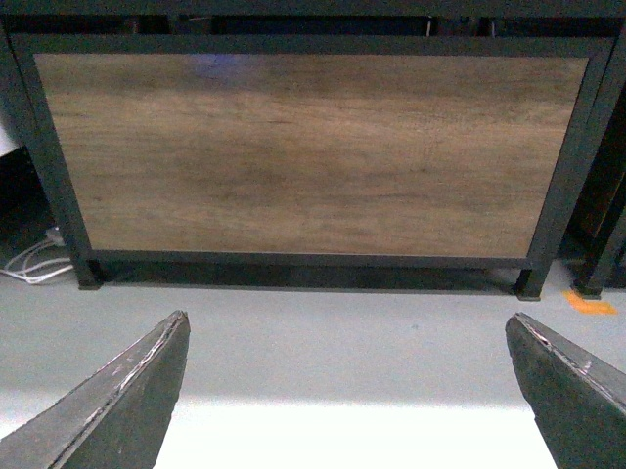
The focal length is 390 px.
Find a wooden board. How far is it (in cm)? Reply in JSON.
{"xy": [398, 155], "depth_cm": 72.6}
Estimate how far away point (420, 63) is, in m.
0.646
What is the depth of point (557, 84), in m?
0.660
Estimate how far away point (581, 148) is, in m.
0.719
